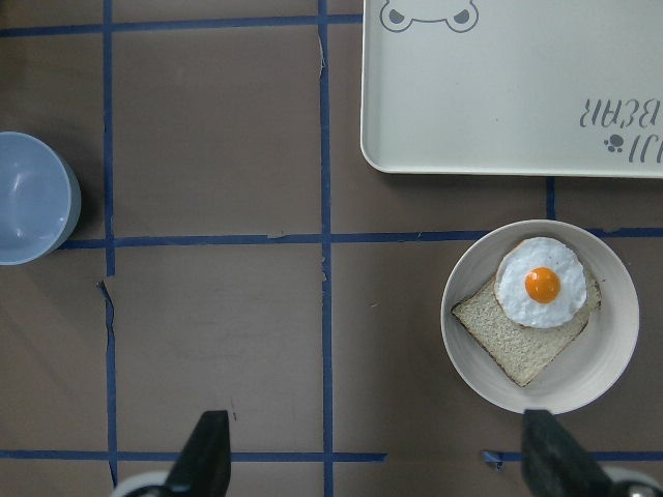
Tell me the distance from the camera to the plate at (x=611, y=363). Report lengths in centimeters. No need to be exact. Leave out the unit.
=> 49
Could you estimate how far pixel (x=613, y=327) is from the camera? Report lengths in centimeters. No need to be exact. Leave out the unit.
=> 50
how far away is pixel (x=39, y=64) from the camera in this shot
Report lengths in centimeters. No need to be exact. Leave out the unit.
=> 54
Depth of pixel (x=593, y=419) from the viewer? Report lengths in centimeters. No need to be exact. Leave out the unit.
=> 51
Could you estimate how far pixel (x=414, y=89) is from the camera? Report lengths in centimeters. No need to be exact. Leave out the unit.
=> 52
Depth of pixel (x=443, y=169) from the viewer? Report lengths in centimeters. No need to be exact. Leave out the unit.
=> 51
